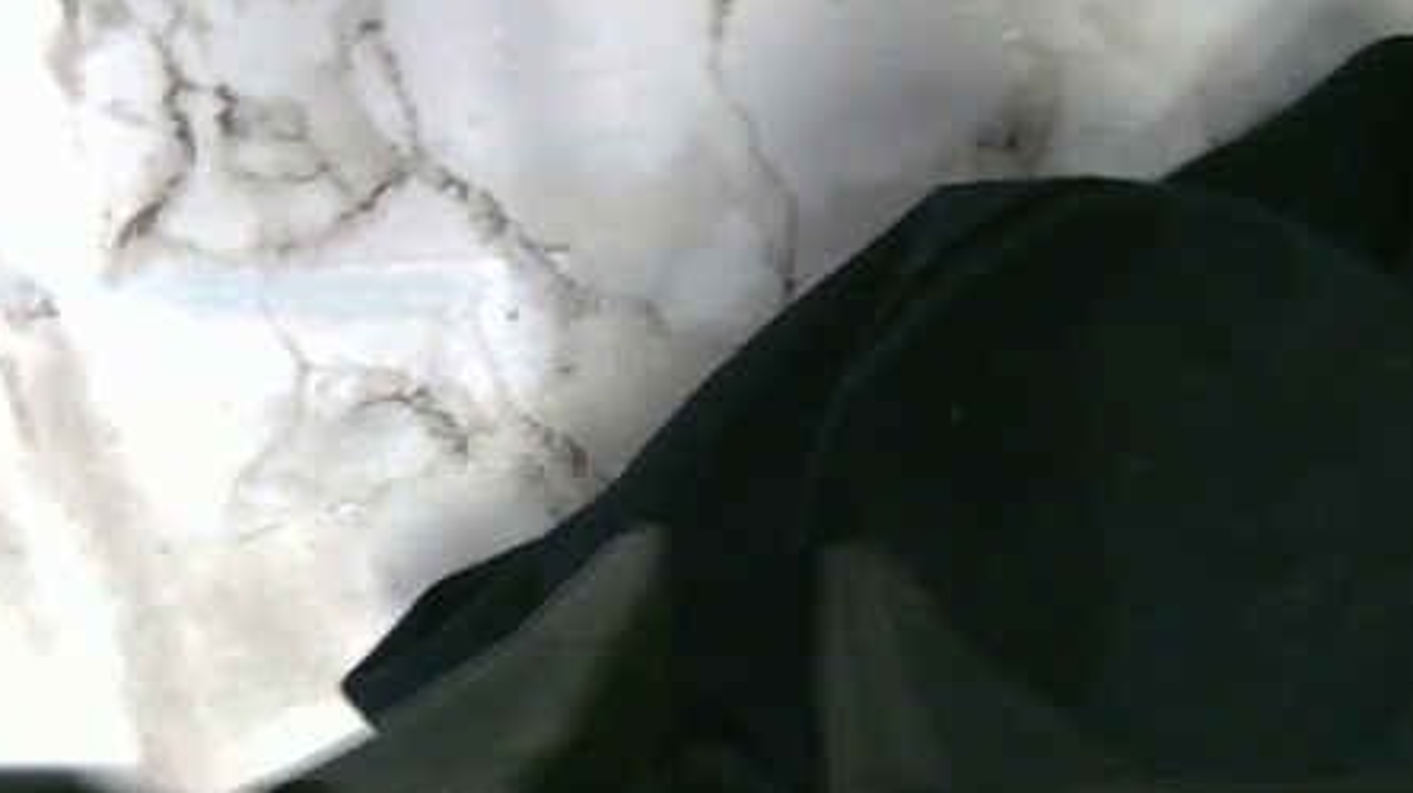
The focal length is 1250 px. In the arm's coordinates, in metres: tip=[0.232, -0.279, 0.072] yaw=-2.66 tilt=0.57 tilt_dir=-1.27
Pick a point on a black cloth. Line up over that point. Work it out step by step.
Black cloth: pixel (1376, 447)
Where the gripper would land: (742, 507)
Offset right in the picture ≈ 0.082 m
Offset up in the picture ≈ 0.009 m
Picture right, in the arm's axes = (cos(yaw), sin(yaw)) = (cos(-2.66), sin(-2.66)) = (-0.886, -0.463)
Picture up, in the arm's axes = (-sin(yaw), cos(yaw)) = (0.463, -0.886)
Move = offset right * picture right + offset up * picture up = 0.082 * (-0.886, -0.463) + 0.009 * (0.463, -0.886) = (-0.068, -0.046) m
Goal = tip + move = (0.232, -0.279) + (-0.068, -0.046) = (0.164, -0.325) m
Distance to move = sqrt((-0.068)^2 + (-0.046)^2) = 0.082 m
Lined up already (within 0.02 m)? 0.082 >= 0.02, so no
